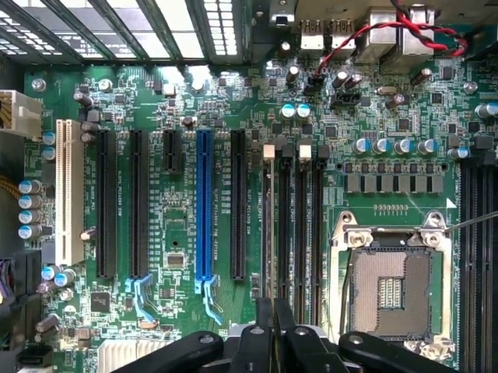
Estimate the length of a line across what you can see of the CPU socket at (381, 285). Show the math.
Real size ≈ 7.8 cm
Edges: (329, 285), (451, 285)
Size in the image = 451 - 329 = 122 px
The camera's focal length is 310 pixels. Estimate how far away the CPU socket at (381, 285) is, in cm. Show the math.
Distance = focal length · real size / size in the image = 310 · 7.8 / 122 = 19.8 cm
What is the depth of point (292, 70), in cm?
18.1
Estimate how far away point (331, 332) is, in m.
0.191
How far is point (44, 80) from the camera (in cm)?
19.2
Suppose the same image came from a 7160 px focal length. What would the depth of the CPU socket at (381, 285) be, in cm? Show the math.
Distance = focal length · real size / size in the image = 7160 · 7.8 / 122 = 457.8 cm
